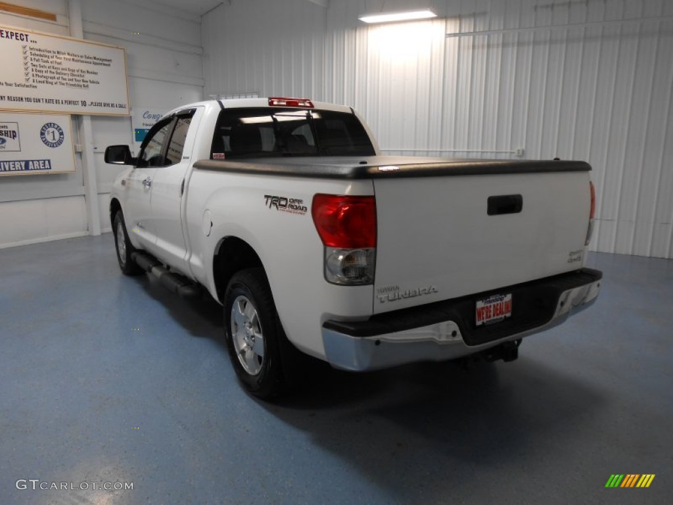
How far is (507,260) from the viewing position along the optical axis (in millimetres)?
2447

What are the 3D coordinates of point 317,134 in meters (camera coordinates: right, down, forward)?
(-0.16, -0.99, 4.10)

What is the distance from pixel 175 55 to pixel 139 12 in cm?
109

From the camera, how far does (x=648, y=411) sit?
2.81 meters

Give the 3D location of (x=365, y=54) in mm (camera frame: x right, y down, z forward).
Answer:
(527, -3571, 8766)

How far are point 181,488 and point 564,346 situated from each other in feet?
9.70

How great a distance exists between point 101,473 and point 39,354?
1.77 meters

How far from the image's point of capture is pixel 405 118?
8547mm

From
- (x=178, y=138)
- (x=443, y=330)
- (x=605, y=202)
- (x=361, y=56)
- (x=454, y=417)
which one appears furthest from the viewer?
(x=361, y=56)

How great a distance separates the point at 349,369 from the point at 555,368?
6.56ft

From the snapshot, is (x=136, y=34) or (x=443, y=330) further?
(x=136, y=34)

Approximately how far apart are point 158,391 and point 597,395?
2738 mm

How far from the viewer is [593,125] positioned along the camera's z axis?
7.04 meters

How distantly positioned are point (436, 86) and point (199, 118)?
5.53m

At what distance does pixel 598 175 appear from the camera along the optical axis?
281 inches

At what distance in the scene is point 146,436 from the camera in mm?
2582

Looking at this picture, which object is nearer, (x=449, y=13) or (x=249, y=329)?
(x=249, y=329)

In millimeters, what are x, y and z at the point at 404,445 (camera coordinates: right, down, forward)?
(348, 986, 2486)

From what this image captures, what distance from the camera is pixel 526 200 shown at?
2.46 m

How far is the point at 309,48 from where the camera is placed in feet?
30.9

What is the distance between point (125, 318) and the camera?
14.5 ft

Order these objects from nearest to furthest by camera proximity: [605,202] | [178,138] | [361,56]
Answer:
1. [178,138]
2. [605,202]
3. [361,56]

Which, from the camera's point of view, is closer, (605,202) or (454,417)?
(454,417)
